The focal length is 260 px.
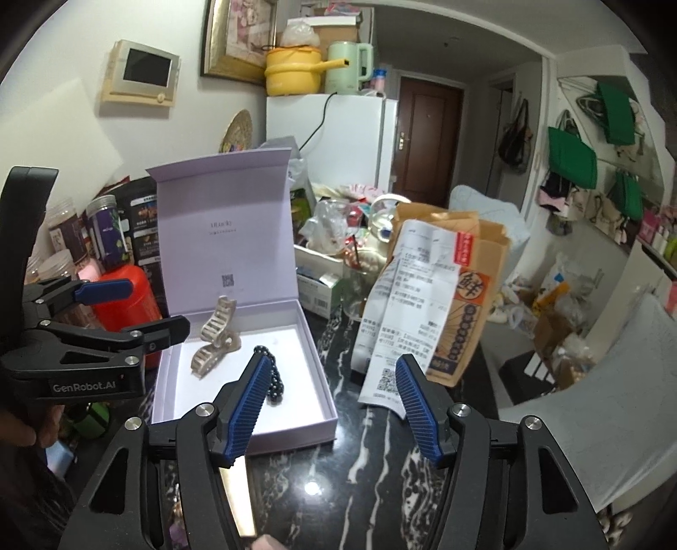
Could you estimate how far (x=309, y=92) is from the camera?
2.582 feet

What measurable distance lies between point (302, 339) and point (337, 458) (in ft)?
0.66

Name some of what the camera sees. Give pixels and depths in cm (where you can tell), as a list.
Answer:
- long receipt [423, 305]: 30.4 cm
- pale lilac gift box [296, 423]
- black dotted hair clip [273, 377]

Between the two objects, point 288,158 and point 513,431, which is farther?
point 288,158

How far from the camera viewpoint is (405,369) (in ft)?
0.35

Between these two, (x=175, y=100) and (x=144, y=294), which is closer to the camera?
(x=144, y=294)

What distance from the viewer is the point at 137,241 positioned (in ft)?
1.12

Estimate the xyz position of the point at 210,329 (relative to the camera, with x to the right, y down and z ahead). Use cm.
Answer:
(-18.3, 6.1, 35.5)

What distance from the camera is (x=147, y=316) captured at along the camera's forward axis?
31.1cm

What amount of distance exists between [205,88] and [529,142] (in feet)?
6.79

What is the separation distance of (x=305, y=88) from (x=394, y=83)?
2.98m

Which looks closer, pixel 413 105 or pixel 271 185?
pixel 271 185

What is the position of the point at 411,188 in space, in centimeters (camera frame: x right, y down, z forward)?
(116.9, -150.2, 357.6)

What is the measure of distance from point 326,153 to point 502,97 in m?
2.65

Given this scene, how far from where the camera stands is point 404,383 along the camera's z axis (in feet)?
0.35

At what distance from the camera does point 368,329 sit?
34.0 centimetres

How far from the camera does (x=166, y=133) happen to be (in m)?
0.49

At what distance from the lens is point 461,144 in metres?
2.95
